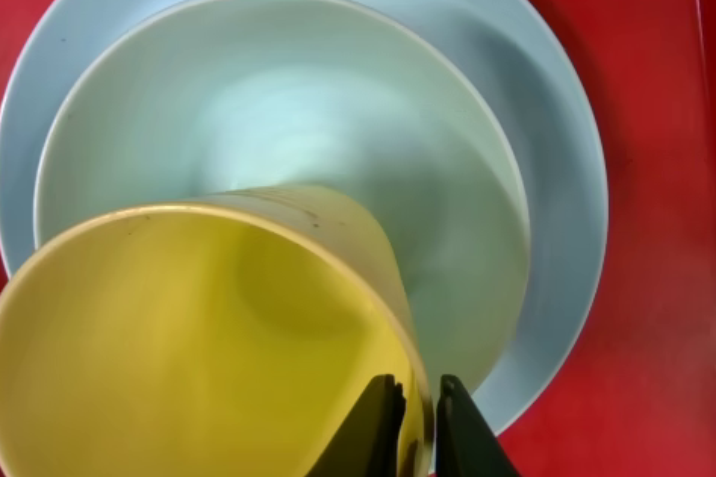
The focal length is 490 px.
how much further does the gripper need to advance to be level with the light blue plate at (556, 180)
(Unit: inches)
3.0 in

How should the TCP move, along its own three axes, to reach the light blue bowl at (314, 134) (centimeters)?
Left by 3.4 cm, up by 2.9 cm and forward by 8.6 cm

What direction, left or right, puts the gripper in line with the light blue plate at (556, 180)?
Right

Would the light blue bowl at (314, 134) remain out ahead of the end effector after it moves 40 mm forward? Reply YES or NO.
YES

